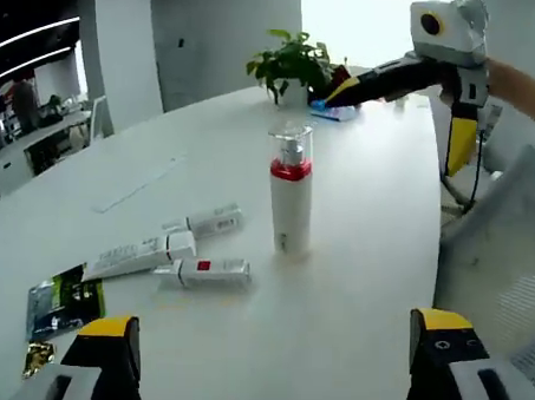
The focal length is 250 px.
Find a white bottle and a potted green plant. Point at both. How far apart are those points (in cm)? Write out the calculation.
White bottle: at (293, 157), depth ≈ 25.1 cm
Potted green plant: at (298, 69), depth ≈ 89.0 cm
Offset in the image plane ≈ 48.0 cm
Depth offset = 89.0 − 25.1 = 63.9 cm
Distance = √(offset in the image plane² + depth offset²) = √(48.0² + 63.9²) = 79.9 cm
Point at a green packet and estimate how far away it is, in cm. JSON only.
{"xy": [72, 310], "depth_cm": 23.2}
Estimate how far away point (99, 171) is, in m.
0.597
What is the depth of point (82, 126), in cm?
259.5
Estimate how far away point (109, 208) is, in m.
0.438
